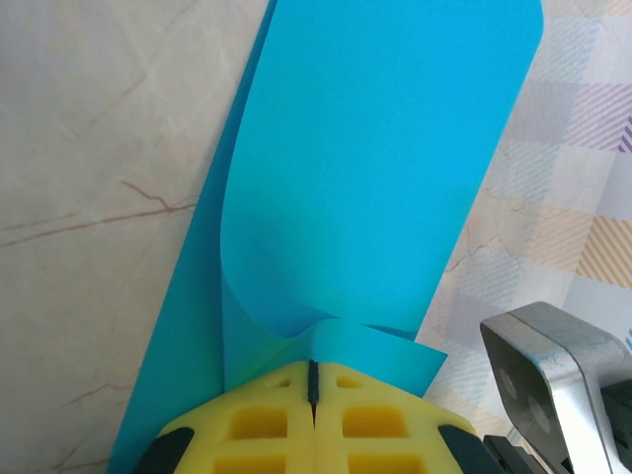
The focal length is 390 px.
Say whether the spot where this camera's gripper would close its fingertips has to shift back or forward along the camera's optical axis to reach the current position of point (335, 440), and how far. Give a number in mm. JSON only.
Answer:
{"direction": "back", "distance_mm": 34}

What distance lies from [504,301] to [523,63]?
0.553ft

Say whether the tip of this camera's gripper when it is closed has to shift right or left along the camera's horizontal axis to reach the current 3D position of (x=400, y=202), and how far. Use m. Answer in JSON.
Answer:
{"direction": "right", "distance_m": 0.021}

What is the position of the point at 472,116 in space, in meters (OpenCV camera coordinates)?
(0.043, -0.032, 0.102)

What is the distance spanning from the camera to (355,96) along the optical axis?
0.07 m

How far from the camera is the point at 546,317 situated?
121mm

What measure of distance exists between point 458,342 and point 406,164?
0.13 meters

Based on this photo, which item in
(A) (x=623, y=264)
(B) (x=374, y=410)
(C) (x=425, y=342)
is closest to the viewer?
(B) (x=374, y=410)

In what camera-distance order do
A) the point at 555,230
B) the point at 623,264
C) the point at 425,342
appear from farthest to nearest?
the point at 623,264 → the point at 555,230 → the point at 425,342

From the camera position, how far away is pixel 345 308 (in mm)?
95

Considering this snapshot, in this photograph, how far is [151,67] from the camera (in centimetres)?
4.9

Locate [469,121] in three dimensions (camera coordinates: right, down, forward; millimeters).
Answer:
(42, -31, 102)

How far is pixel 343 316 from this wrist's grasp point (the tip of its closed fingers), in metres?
0.02

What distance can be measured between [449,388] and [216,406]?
6.49 inches

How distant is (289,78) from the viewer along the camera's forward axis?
64 mm

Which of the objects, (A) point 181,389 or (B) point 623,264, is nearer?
(A) point 181,389

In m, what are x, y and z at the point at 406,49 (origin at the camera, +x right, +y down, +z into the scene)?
(0.020, -0.039, 0.079)

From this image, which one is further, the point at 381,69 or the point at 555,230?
the point at 555,230

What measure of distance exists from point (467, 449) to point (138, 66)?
0.224 ft

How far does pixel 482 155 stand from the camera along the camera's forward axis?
112 millimetres

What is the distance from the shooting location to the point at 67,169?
4.5 centimetres

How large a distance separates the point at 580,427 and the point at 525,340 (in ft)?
0.08

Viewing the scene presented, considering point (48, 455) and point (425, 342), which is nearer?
point (48, 455)

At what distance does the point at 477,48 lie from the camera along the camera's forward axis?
93 millimetres

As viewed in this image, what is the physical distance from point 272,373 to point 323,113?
54mm

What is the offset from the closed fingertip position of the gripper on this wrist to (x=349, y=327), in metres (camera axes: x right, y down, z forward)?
(0.009, -0.013, 0.005)

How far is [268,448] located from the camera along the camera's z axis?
5.7 centimetres
